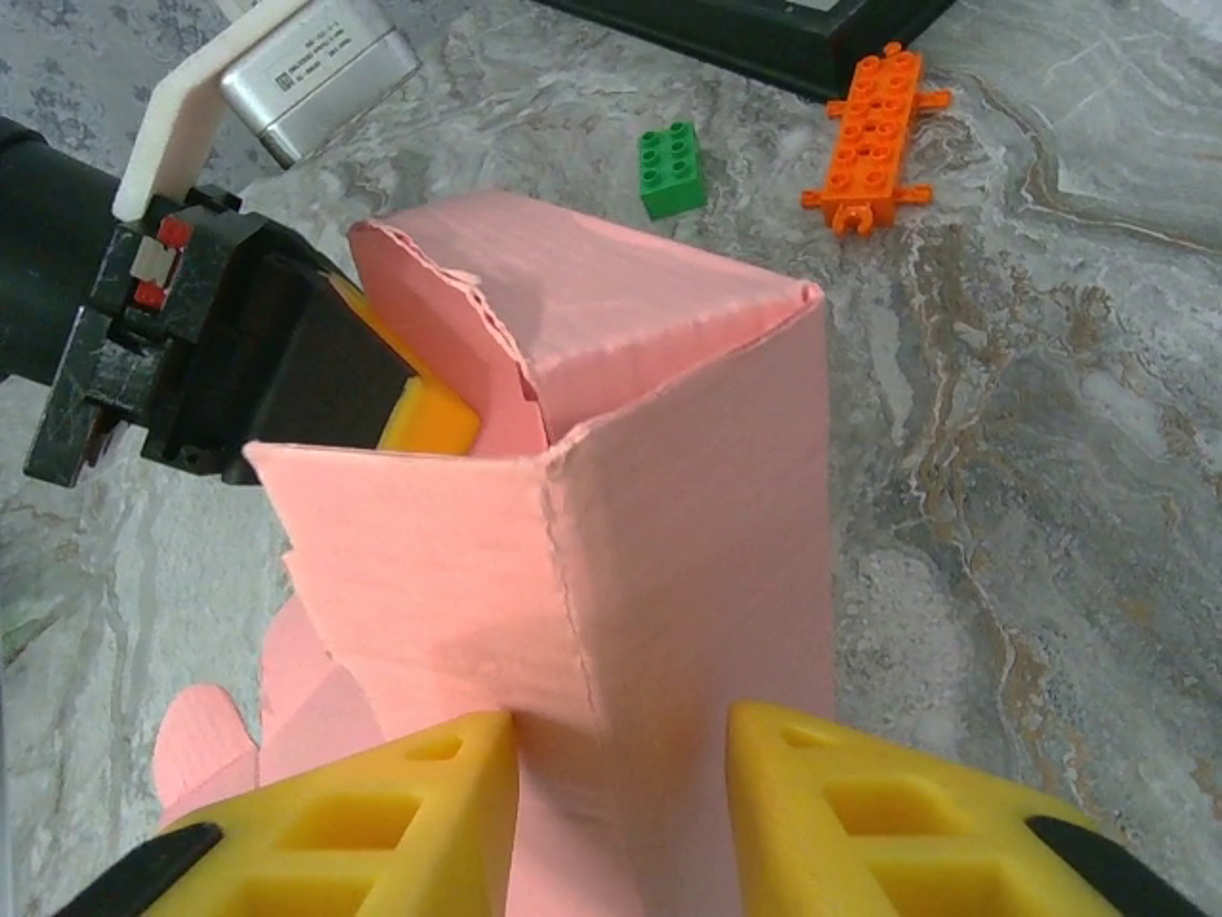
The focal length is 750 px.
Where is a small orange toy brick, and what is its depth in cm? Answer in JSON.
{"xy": [863, 190], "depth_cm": 34.0}
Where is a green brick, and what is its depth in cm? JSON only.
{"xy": [673, 170], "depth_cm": 39.0}
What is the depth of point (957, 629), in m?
0.26
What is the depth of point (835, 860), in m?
0.06
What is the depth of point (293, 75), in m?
0.17
